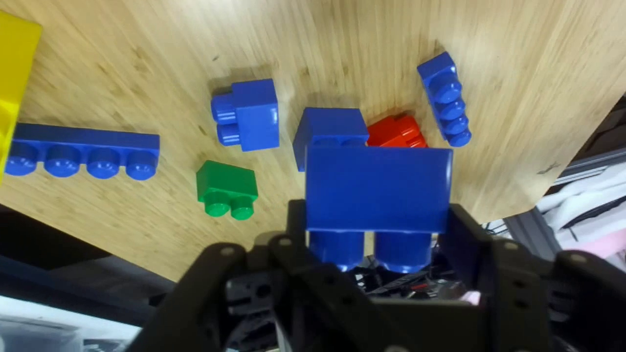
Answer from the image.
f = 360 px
(1) closest to cam between the small blue block seen at (378, 188) and the small green brick seen at (227, 183)?
Solution: small blue block
(2) I'm curious how wide the small green brick seen at (227, 183) is. Measure in centimeters.
Solution: 7
